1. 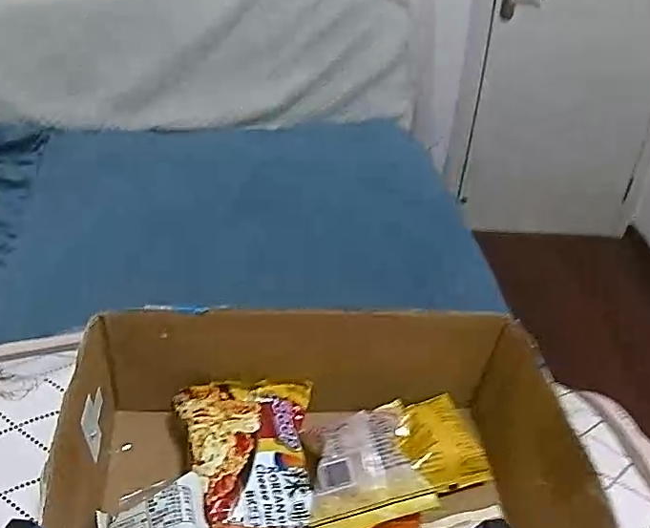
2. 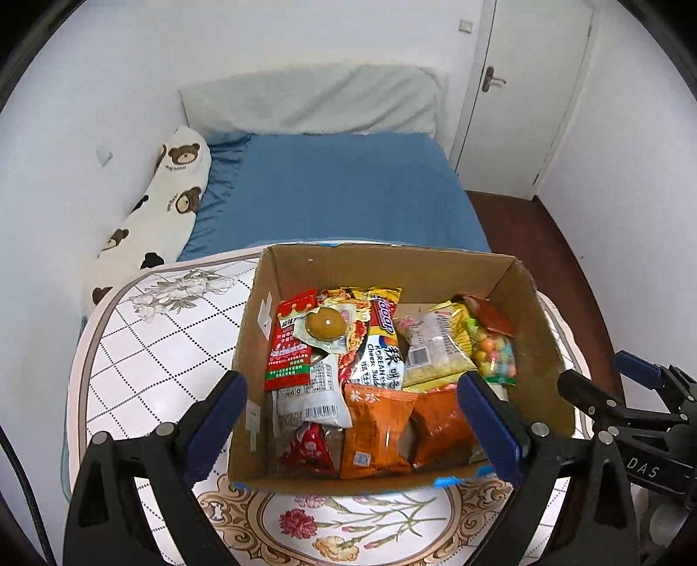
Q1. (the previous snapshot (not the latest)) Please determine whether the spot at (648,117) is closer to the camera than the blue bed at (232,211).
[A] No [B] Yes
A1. A

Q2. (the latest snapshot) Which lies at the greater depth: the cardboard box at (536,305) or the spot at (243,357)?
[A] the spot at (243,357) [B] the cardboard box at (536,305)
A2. B

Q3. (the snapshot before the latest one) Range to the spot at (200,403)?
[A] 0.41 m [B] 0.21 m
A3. A

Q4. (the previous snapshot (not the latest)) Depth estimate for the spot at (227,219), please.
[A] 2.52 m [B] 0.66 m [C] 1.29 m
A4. C

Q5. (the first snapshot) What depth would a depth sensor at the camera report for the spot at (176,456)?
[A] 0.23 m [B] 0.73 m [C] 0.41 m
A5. C

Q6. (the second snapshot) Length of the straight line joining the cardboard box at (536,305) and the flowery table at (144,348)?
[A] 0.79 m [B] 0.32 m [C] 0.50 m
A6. C

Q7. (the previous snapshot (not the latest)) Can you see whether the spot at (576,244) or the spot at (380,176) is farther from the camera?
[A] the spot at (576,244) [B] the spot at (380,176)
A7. A

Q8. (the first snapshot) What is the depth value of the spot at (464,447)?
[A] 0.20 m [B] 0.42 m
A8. B

